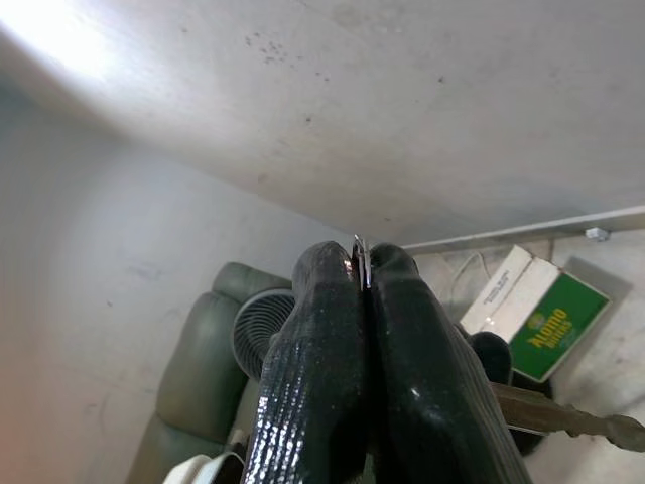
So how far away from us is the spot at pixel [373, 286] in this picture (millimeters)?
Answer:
79 mm.
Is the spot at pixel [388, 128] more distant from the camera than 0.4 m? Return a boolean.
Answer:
True
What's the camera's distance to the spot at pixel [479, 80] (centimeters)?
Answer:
77.6 cm.
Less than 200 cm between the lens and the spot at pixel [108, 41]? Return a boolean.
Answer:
True
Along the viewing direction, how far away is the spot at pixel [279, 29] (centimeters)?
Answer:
85.4 cm.
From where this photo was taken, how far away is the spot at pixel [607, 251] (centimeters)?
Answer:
108.0 cm.
